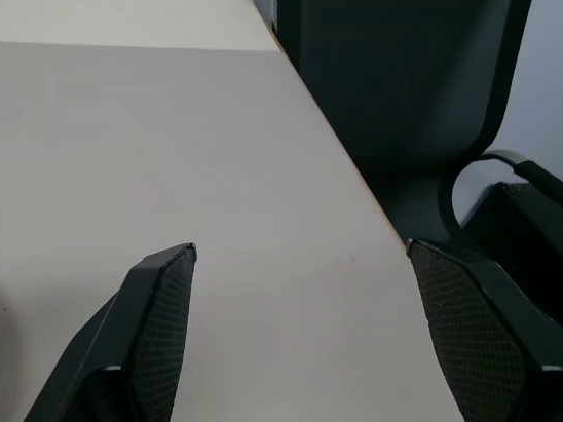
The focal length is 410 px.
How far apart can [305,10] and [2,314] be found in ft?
1.882

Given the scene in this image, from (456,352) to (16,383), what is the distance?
188 millimetres

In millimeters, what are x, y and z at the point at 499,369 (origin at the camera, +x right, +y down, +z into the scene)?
(36, 26, 67)

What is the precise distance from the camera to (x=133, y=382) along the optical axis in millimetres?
60

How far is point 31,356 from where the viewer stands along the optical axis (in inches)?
7.26

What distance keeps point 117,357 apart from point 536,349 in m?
0.063

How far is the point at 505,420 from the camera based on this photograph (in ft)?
0.216

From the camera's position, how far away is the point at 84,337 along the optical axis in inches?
2.51

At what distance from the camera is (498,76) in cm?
77.7

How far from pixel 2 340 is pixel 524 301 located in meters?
0.217

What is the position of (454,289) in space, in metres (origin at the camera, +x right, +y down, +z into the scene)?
(0.035, 0.016, 0.083)

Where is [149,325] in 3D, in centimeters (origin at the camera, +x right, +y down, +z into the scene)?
(-2.2, 2.0, 6.7)

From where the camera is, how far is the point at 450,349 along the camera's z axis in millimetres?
85

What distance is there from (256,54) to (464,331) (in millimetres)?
473

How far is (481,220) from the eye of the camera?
0.837 meters

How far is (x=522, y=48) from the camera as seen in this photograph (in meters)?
0.790

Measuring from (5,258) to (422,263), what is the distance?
230 mm

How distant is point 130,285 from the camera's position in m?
0.073
